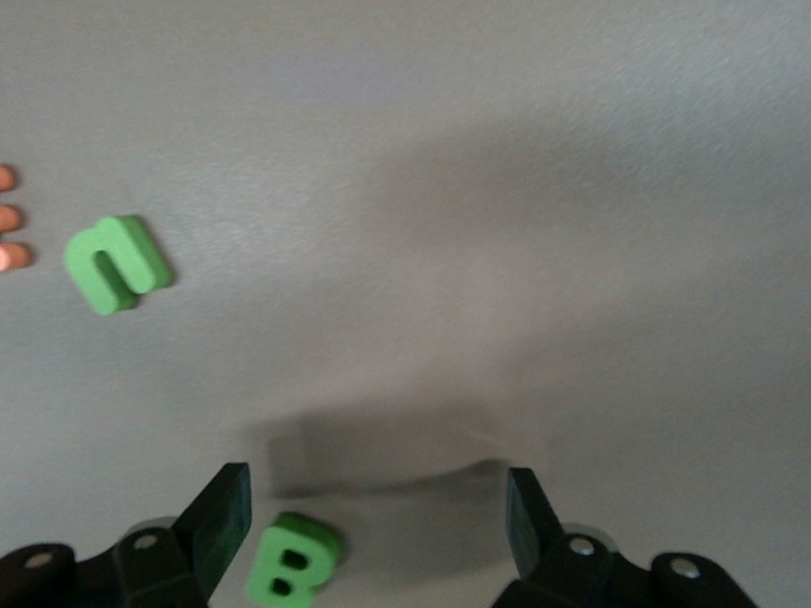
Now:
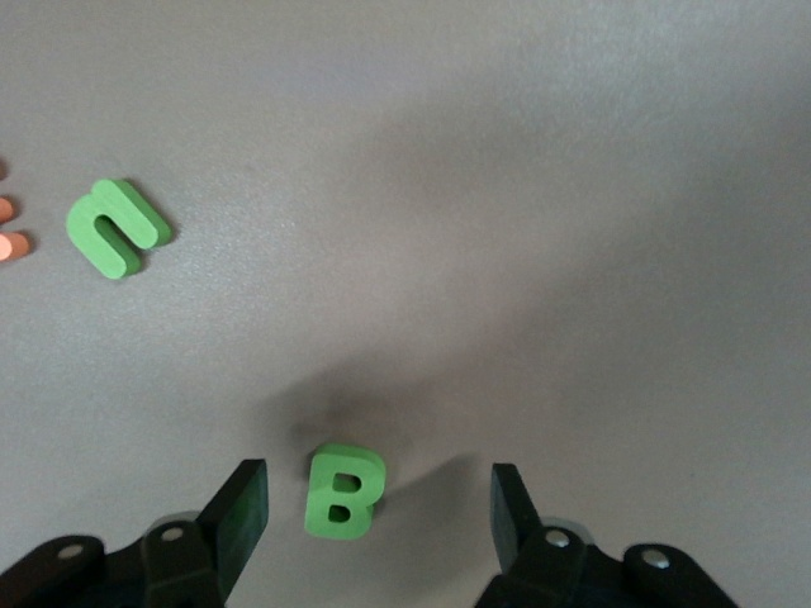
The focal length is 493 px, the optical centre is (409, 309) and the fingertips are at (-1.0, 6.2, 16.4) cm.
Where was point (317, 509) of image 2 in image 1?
[260, 579]
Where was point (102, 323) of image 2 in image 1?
[84, 353]
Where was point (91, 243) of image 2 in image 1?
[87, 275]
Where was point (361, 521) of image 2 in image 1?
[302, 599]
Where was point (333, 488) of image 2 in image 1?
[280, 562]
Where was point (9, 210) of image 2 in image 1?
[13, 221]
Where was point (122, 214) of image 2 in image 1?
[122, 254]
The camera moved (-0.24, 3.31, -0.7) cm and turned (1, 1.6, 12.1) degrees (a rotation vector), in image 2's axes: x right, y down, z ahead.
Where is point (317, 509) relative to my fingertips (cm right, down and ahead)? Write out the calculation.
In image 1: (260, 579)
Lens distortion: small
With the camera's turn undone = (260, 579) rotated by (-1, -1.6, -12.1) degrees = (305, 620)
Parallax in y = 620 - 509 = 111 px
Pixels from centre = 620 - 309 = 311 px
Depth = (focal length × move down - pixels from centre × move ahead) / parallax = (493 × 3.31 - 311 × (-0.7)) / 111 = (1631.83 - (-217.7)) / 111 = 1849.53 / 111 = 16.7 cm
Right of the camera = (x - centre x) × depth / focal length = (317 - 409) × 16.7 / 493 = -3.1 cm
Down from the camera = (y - centre y) × depth / focal length = (509 - 309) × 16.7 / 493 = 6.8 cm
Offset = (right, down, depth) - fingertips = (-3.1, 6.8, 16.7) - (-1.0, 6.2, 16.4) = (-2.1, 0.6, 0.3) cm
If I closed now, would that point be between the fingertips? maybe
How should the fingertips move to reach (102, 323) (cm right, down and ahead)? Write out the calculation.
In image 1: (84, 353)
Lens distortion: small
With the camera's turn undone = (84, 353) rotated by (-1, -1.6, -12.1) degrees = (81, 433)
Parallax in y = 433 - 323 = 110 px
Pixels from centre = 433 - 309 = 124 px
Depth = (focal length × move down - pixels from centre × move ahead) / parallax = (493 × 3.31 - 124 × (-0.7)) / 110 = (1631.83 - (-86.8)) / 110 = 1718.63 / 110 = 15.6 cm
Right of the camera = (x - centre x) × depth / focal length = (102 - 409) × 15.6 / 493 = -9.7 cm
Down from the camera = (y - centre y) × depth / focal length = (323 - 309) × 15.6 / 493 = 0.4 cm
Offset = (right, down, depth) - fingertips = (-9.7, 0.4, 15.6) - (-1.0, 6.2, 16.4) = (-8.7, -5.8, -0.8) cm
If I closed now, would that point be between the fingertips? no
